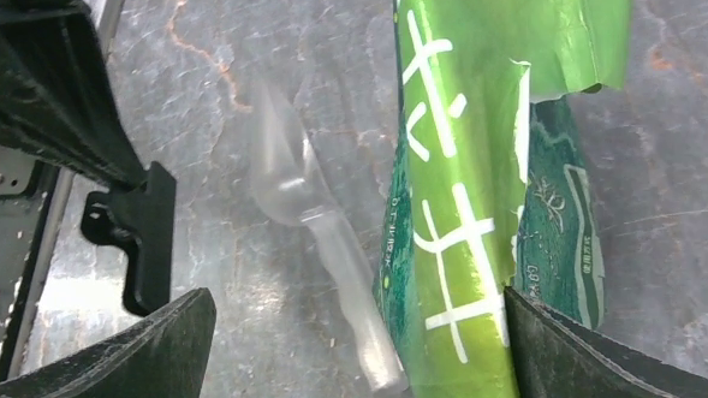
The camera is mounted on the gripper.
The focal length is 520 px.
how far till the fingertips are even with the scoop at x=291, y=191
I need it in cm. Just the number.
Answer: 17.7
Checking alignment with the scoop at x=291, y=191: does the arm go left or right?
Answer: left
